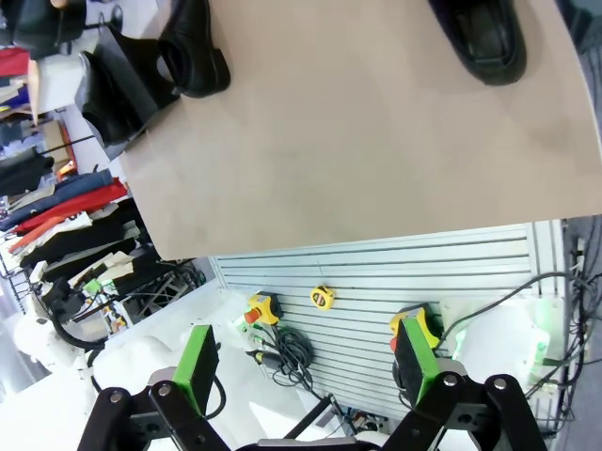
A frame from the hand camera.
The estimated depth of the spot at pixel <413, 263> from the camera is 635 millimeters.
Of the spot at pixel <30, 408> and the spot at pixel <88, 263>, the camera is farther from the spot at pixel <88, 263>.
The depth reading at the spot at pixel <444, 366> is 102 millimeters.
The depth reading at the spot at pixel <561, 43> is 232 millimeters.
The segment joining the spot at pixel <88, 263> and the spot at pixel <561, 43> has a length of 2088 millimeters.
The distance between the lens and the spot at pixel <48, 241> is 1474 millimeters.
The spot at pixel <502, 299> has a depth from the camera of 505 millimeters.
